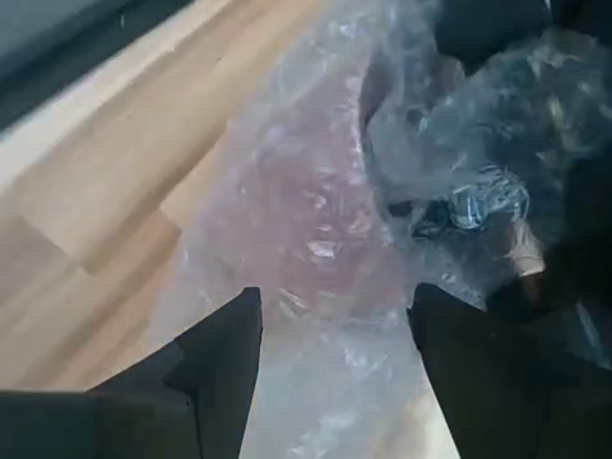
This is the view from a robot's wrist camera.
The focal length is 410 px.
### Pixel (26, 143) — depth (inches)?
5.6

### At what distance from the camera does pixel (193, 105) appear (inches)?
7.4

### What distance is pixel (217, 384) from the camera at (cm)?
6.5

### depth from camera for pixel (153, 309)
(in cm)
16.1

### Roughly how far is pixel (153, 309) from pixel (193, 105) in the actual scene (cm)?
9.2

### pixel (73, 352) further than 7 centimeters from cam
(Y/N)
Y

